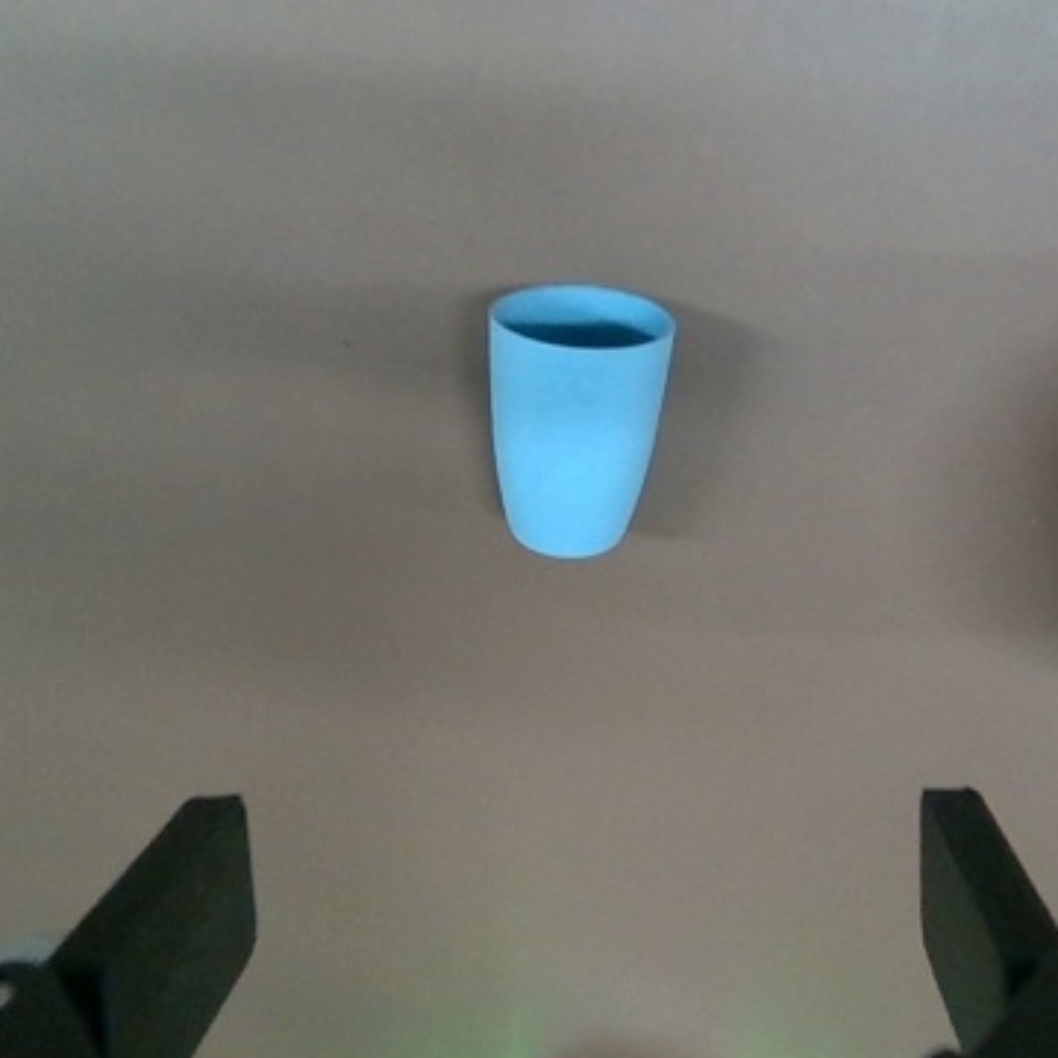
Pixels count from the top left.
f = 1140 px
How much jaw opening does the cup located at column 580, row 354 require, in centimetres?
6.9 centimetres

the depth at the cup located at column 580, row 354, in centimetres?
45.7 centimetres

